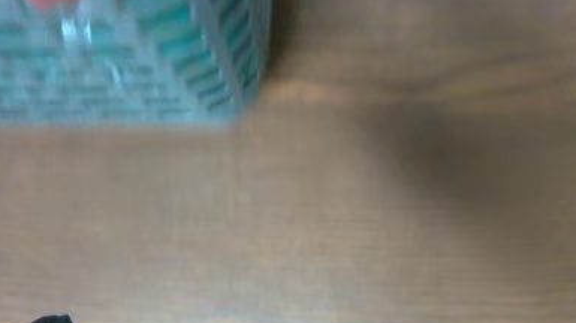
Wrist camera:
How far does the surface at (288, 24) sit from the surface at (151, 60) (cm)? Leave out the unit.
17.4
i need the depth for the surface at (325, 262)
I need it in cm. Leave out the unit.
33.0
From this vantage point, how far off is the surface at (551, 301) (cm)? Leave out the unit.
30.3
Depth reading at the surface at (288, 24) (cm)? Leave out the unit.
38.7
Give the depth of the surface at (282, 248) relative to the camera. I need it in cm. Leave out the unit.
33.6
